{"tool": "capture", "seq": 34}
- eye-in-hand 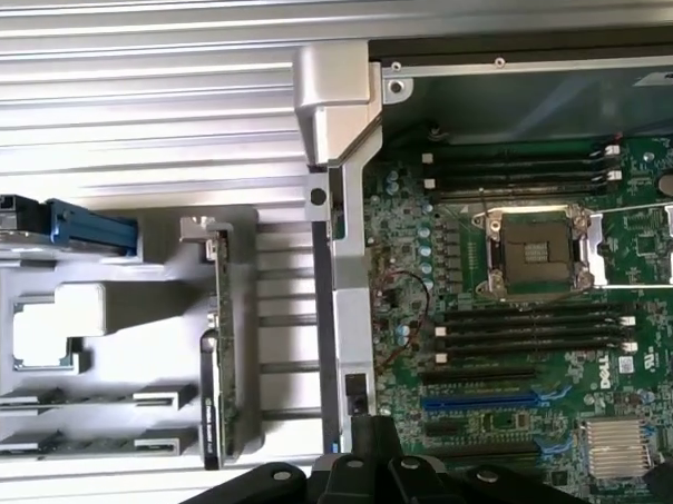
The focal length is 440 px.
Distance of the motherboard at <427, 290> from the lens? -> ~35.4 cm
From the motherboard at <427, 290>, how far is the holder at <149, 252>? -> ~22.3 cm
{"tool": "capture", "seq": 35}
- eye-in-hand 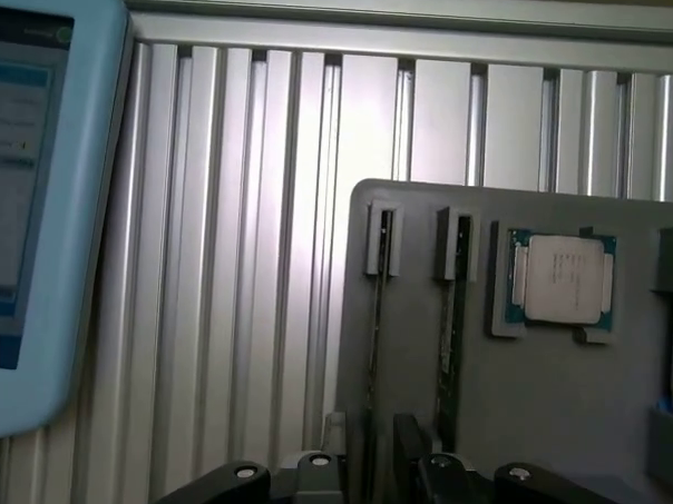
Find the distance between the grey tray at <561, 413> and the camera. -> ~22.2 cm
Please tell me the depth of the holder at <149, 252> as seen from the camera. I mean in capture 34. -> ~34.4 cm
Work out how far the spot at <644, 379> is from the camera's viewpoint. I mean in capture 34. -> ~35.1 cm
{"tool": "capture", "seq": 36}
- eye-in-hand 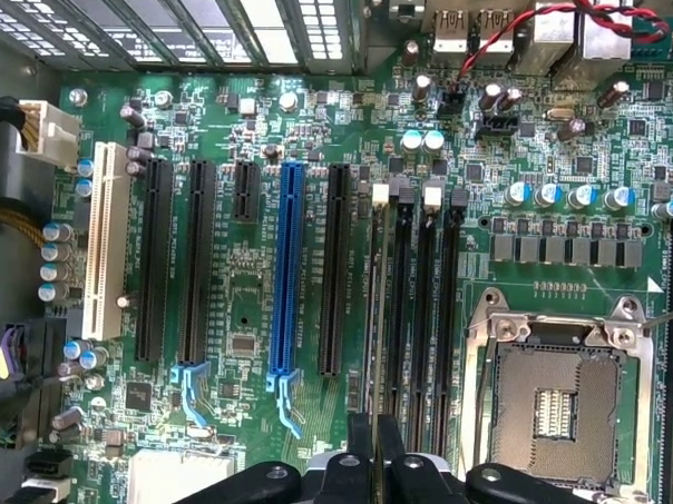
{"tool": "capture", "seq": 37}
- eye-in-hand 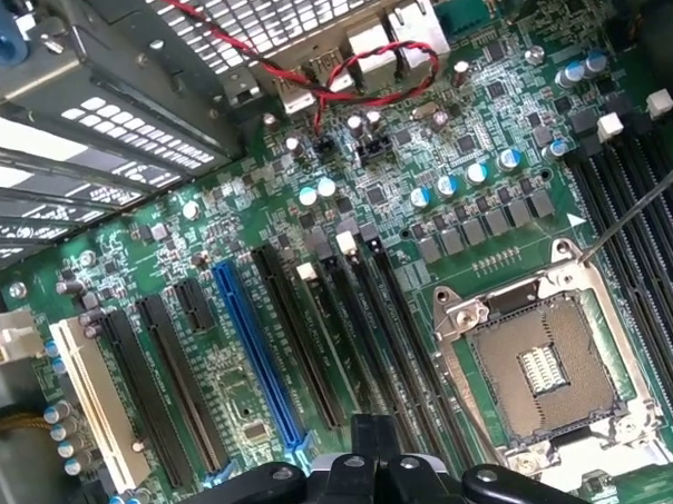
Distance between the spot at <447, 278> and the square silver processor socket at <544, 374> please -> ~6.1 cm
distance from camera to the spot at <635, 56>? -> ~18.9 cm
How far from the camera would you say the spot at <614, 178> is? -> ~18.7 cm
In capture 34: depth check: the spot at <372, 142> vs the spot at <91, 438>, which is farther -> the spot at <91, 438>
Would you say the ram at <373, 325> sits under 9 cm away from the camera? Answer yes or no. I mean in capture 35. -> no
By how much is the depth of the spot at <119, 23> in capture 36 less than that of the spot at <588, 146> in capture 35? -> 7.0 cm
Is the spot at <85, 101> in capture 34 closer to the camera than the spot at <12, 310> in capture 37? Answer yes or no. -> no
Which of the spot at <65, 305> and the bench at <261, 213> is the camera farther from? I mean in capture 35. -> the bench at <261, 213>
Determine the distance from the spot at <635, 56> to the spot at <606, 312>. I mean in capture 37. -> ~11.2 cm
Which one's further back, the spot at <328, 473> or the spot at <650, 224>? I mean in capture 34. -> the spot at <650, 224>
